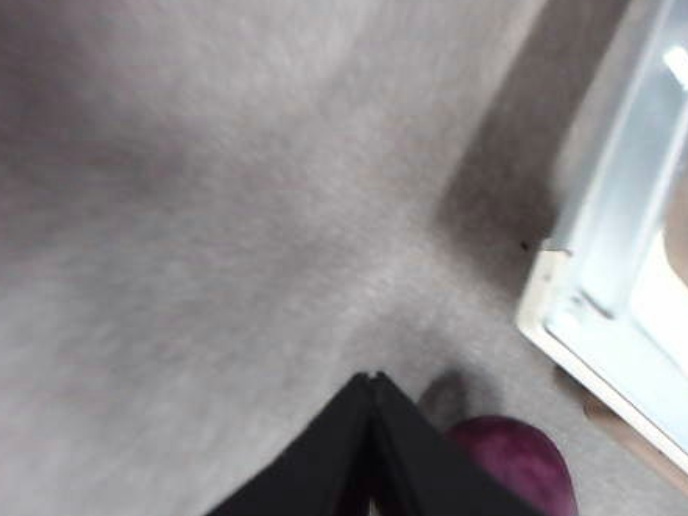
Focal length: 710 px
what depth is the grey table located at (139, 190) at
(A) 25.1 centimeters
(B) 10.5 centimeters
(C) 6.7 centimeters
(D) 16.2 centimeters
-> D
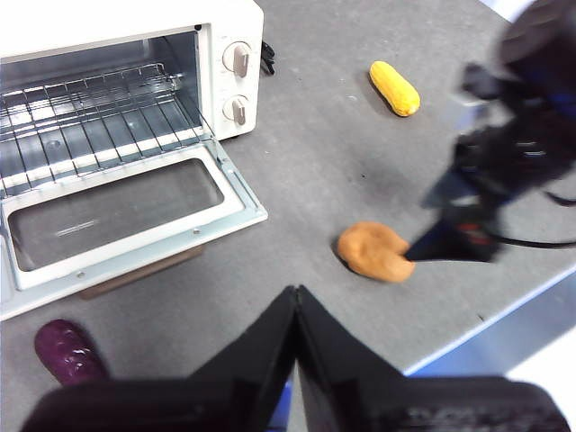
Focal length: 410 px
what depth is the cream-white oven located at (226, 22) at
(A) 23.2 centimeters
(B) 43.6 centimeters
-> B
